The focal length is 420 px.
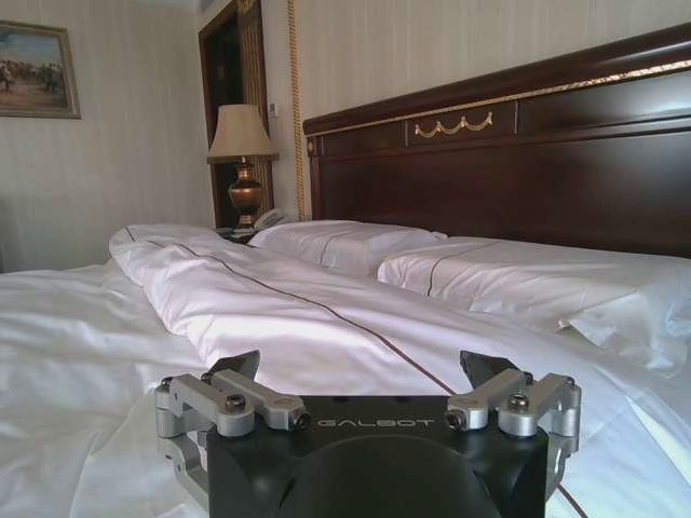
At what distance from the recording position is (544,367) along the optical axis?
1.524ft

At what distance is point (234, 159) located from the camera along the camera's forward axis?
2503 millimetres

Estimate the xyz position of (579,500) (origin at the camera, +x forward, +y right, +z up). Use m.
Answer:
(0.353, 0.201, -0.200)

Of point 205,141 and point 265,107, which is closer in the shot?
point 265,107

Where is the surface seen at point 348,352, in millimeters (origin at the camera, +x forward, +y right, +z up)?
(496, 10, -105)

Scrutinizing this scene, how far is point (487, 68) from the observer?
4.580 feet

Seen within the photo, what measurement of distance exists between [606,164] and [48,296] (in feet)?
4.84

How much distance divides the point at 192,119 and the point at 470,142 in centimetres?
284.4

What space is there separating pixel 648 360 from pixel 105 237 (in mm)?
3565

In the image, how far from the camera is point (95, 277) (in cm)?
132.2

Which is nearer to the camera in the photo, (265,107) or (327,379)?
(327,379)

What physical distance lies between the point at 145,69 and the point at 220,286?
10.879ft

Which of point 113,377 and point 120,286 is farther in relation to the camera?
point 120,286

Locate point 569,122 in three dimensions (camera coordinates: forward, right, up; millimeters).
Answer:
(1171, 641, 392)

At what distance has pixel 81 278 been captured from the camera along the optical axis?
1.33 metres

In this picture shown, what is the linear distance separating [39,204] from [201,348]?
3164mm

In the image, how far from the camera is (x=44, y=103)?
2973 mm

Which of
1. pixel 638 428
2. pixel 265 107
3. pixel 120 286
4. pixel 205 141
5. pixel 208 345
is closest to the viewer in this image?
pixel 638 428

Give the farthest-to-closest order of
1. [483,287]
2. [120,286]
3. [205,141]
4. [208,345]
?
1. [205,141]
2. [120,286]
3. [483,287]
4. [208,345]

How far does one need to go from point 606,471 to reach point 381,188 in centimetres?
156.9

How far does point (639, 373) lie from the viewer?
2.098 feet

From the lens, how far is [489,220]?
4.719 ft

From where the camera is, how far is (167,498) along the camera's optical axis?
37.8 centimetres
